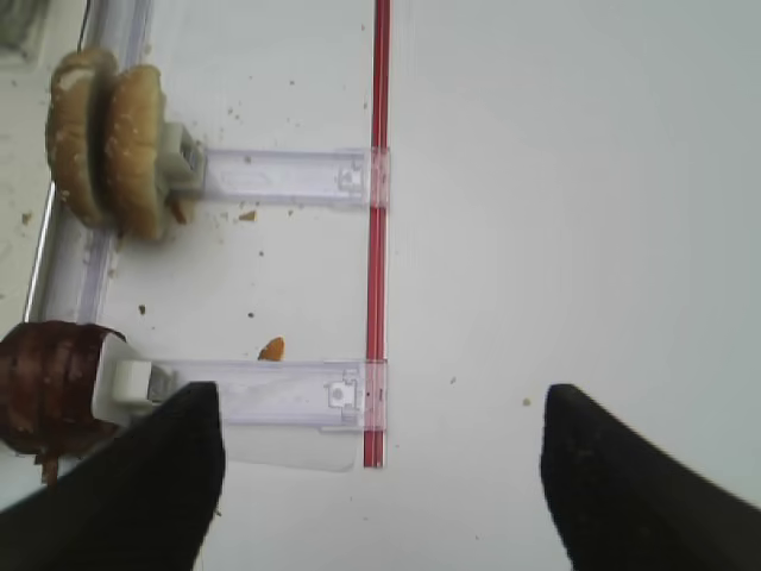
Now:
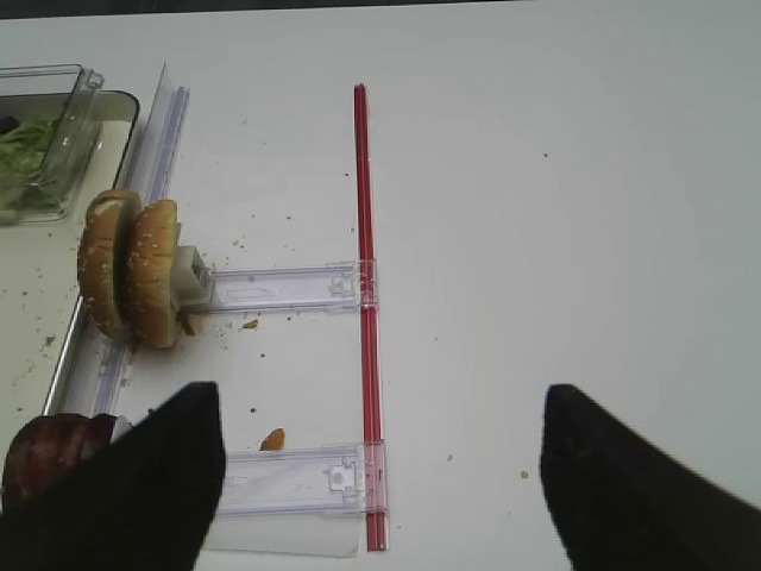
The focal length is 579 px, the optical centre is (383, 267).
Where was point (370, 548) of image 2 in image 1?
[366, 465]
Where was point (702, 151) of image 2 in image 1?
out of view
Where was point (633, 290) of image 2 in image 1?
[674, 209]
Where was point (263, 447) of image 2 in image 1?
[261, 357]
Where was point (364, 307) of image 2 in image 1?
[374, 206]
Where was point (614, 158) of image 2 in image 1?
[681, 38]
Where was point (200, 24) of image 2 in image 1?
out of view
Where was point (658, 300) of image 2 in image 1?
[699, 223]
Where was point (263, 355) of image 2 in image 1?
[261, 253]
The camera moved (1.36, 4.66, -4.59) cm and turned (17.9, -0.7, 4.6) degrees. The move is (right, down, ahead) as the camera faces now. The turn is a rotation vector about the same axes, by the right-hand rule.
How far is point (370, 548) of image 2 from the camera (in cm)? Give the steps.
Match in image 1: (366, 465)
Lens distortion: small
Corrected for the turn = (366, 465) rotated by (-17.9, 0.7, -4.6) degrees = (398, 700)
Parallax in y = 700 − 548 = 152 px
Pixels from centre = 700 − 267 = 433 px
Depth = (focal length × move down − pixels from centre × move ahead) ÷ parallax = (579 × 4.66 − 433 × (-4.59)) ÷ 152 = (2698.14 − (-1987.47)) ÷ 152 = 4685.61 ÷ 152 = 30.8 cm
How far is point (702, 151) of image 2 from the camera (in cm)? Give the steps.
Match in image 1: out of view, so can't triangulate
Depth ≈ 48.6 cm
